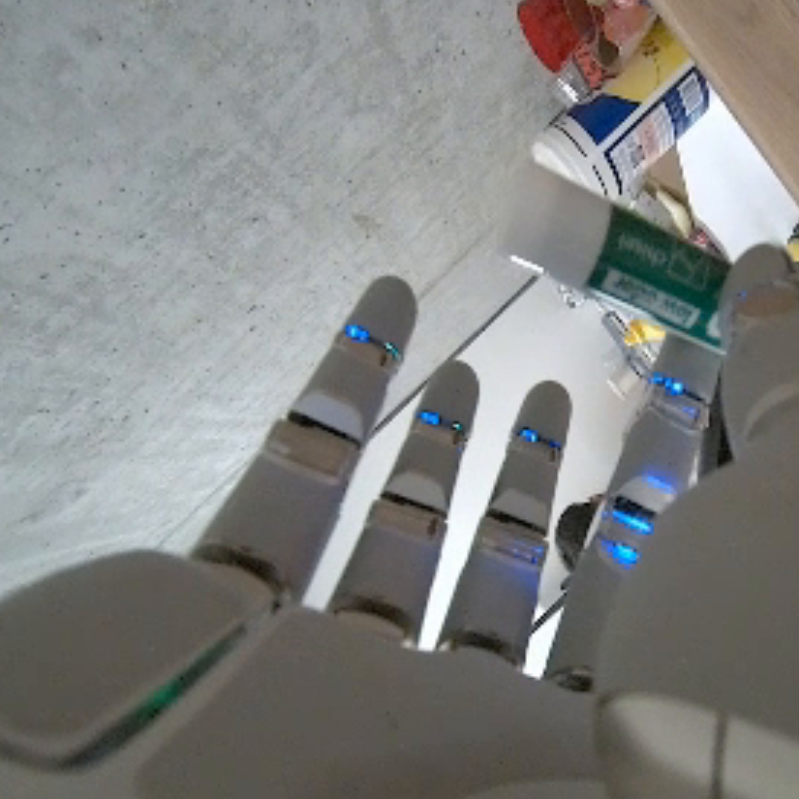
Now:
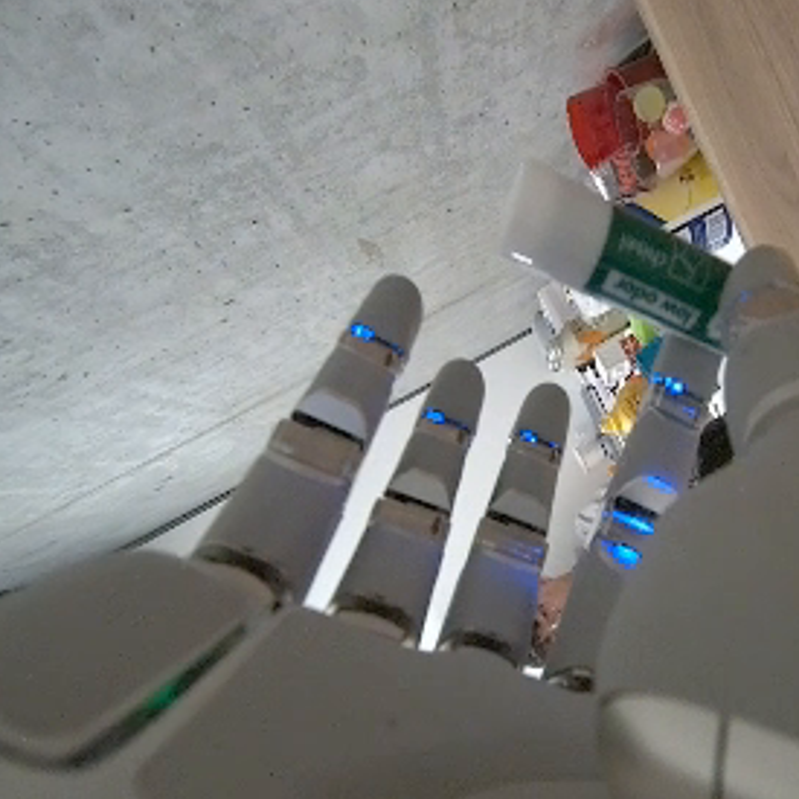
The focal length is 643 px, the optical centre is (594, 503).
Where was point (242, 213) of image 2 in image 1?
[242, 213]
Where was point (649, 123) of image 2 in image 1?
[601, 5]
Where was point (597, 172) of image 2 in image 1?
[562, 77]
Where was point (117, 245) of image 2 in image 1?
[142, 274]
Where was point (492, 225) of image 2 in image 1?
[475, 171]
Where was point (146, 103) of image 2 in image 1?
[132, 122]
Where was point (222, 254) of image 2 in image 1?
[234, 260]
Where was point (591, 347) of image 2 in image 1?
hidden
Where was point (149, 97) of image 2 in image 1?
[133, 115]
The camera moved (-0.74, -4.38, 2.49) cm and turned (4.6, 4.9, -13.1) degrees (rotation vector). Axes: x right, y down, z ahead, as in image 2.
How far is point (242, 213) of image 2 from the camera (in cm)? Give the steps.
Match in image 1: (242, 213)
Lens distortion: small, but non-square pixels can throw off triangulation
Estimated depth ~ 67.9 cm
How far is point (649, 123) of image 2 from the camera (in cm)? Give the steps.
Match in image 1: (601, 5)
Lens distortion: small, but non-square pixels can throw off triangulation
Estimated depth ~ 70.5 cm
